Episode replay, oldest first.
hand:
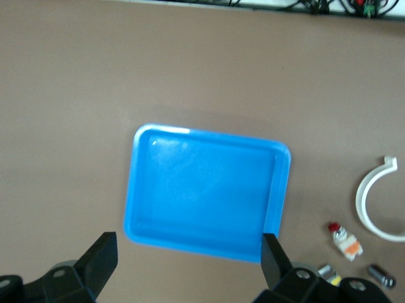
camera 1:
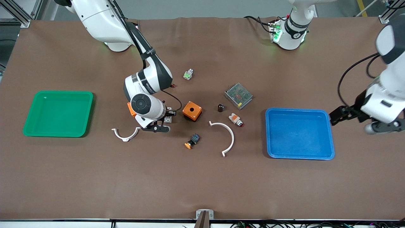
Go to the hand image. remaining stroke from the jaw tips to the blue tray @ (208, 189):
0.38 m
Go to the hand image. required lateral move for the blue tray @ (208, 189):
right
